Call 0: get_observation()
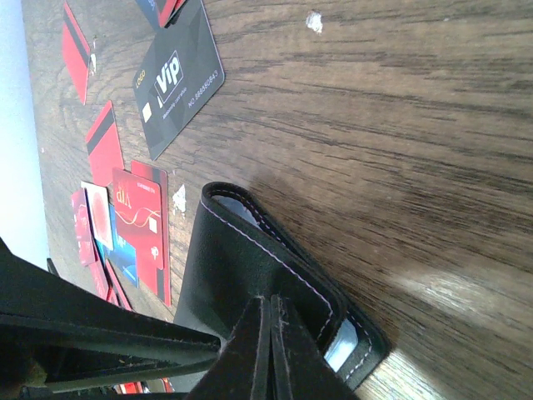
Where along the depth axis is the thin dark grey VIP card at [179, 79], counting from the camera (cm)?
~15.6 cm
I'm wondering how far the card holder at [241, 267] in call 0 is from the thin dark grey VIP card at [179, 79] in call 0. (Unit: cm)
~10.1 cm
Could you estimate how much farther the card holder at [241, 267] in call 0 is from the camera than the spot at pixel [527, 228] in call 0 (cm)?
~4.3 cm
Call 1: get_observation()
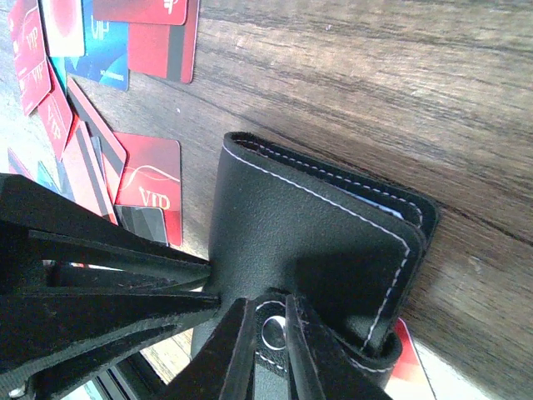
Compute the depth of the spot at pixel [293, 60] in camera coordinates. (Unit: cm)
~10.6 cm
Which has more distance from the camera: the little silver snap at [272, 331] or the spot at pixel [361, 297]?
The little silver snap at [272, 331]
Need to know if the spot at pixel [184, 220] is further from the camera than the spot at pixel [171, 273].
Yes
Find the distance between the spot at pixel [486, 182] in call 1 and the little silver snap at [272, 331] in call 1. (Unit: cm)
~7.3 cm
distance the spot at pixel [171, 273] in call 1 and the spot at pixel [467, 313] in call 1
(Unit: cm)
~9.8 cm
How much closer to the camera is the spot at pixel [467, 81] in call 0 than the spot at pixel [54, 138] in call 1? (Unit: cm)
18.4 cm
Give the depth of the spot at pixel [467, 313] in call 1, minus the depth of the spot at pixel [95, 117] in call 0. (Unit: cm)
-18.3 cm
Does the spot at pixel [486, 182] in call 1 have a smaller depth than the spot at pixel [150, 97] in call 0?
Yes
